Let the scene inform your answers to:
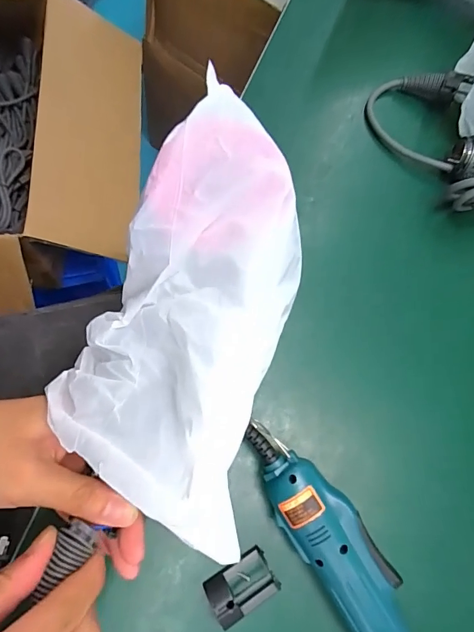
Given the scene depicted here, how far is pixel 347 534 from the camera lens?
25.6 centimetres

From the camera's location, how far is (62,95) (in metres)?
0.94

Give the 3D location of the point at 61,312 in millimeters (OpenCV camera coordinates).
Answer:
(-230, -5, 528)

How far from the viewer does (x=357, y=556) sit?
0.25 m

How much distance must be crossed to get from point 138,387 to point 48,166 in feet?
3.54

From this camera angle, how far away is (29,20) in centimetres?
70.3

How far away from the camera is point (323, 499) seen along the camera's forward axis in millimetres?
259

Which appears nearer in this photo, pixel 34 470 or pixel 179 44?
pixel 34 470

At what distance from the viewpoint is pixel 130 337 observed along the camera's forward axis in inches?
8.77

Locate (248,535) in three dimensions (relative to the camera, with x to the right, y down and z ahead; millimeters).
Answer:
(8, 153, 280)

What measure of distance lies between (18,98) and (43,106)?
282 millimetres

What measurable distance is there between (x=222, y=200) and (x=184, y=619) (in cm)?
26.3

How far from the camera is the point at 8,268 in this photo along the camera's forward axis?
58.0 cm

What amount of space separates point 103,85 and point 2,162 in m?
0.40

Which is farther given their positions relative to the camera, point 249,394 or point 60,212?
point 60,212

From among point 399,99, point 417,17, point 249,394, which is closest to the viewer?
point 249,394

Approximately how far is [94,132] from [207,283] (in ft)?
3.22

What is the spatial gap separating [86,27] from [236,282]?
857 mm

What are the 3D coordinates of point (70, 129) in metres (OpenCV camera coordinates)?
(-0.418, -0.467, 1.012)

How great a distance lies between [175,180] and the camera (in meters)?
0.22

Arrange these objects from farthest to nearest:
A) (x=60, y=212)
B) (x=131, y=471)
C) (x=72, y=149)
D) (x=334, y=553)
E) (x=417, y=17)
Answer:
1. (x=60, y=212)
2. (x=72, y=149)
3. (x=417, y=17)
4. (x=334, y=553)
5. (x=131, y=471)

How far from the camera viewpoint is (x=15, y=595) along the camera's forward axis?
19.4 centimetres

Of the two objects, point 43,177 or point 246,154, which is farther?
point 43,177
